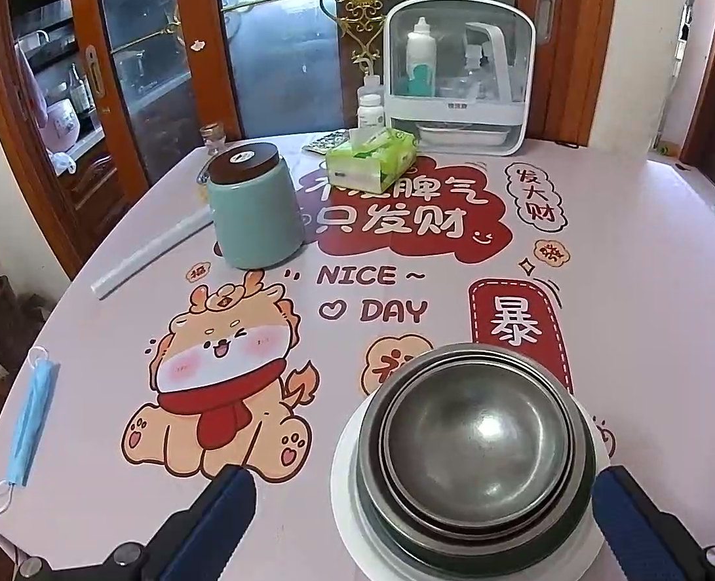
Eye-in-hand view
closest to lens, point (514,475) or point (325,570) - point (514,475)
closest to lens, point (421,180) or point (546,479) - point (546,479)
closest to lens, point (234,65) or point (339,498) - point (339,498)
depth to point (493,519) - 186 millimetres
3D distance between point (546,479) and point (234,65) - 943 millimetres
